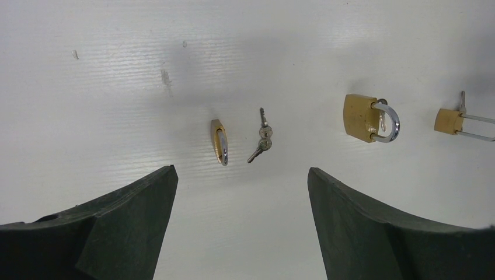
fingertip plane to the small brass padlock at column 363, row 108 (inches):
4.4
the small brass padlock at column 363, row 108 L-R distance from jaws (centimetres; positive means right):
12.0
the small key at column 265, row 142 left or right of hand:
right
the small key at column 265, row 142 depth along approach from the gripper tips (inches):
3.7
